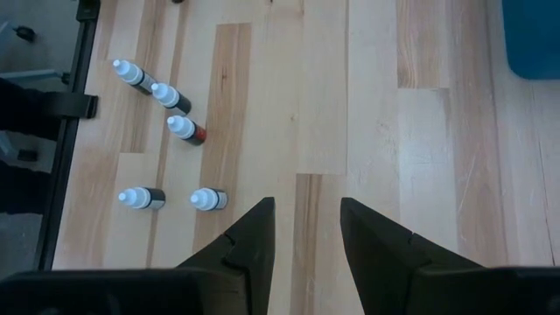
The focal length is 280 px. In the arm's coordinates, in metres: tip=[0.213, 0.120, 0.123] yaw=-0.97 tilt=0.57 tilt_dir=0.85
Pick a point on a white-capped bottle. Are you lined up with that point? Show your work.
White-capped bottle: at (138, 197)
Spot straight below the gripper: (317, 210)
Error right in the picture ≈ -0.143 m
Error up in the picture ≈ 0.008 m
Picture right, in the arm's axes = (cos(yaw), sin(yaw)) = (cos(-0.97), sin(-0.97)) = (0.565, -0.825)
Picture up, in the arm's axes = (-sin(yaw), cos(yaw)) = (0.825, 0.565)
Move = error right × picture right + error up × picture up = -0.143 × (0.565, -0.825) + 0.008 × (0.825, 0.565) = (-0.074, 0.122) m
Target = tip + move = (0.213, 0.120) + (-0.074, 0.122) = (0.139, 0.242) m
Distance to move = √((-0.074)² + 0.122²) = 0.143 m
Lined up (within 0.02 m)? 0.143 ≥ 0.02, so no
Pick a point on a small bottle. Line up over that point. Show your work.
Small bottle: at (208, 199)
Spot straight below the gripper: (317, 210)
Error right in the picture ≈ -0.083 m
Error up in the picture ≈ 0.007 m
Picture right, in the arm's axes = (cos(yaw), sin(yaw)) = (cos(-0.97), sin(-0.97)) = (0.565, -0.825)
Picture up, in the arm's axes = (-sin(yaw), cos(yaw)) = (0.825, 0.565)
Move = error right × picture right + error up × picture up = -0.083 × (0.565, -0.825) + 0.007 × (0.825, 0.565) = (-0.041, 0.072) m
Target = tip + move = (0.213, 0.120) + (-0.041, 0.072) = (0.172, 0.192) m
Distance to move = √((-0.041)² + 0.072²) = 0.083 m
Already lined up (within 0.02 m)? 0.083 ≥ 0.02, so no
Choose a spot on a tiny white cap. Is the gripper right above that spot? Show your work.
Tiny white cap: at (166, 94)
Spot straight below the gripper: (317, 210)
Error right in the picture ≈ -0.124 m
Error up in the picture ≈ 0.095 m
Picture right, in the arm's axes = (cos(yaw), sin(yaw)) = (cos(-0.97), sin(-0.97)) = (0.565, -0.825)
Picture up, in the arm's axes = (-sin(yaw), cos(yaw)) = (0.825, 0.565)
Move = error right × picture right + error up × picture up = -0.124 × (0.565, -0.825) + 0.095 × (0.825, 0.565) = (0.008, 0.156) m
Target = tip + move = (0.213, 0.120) + (0.008, 0.156) = (0.221, 0.276) m
Distance to move = √(0.008² + 0.156²) = 0.156 m
Lined up (within 0.02 m)? 0.156 ≥ 0.02, so no
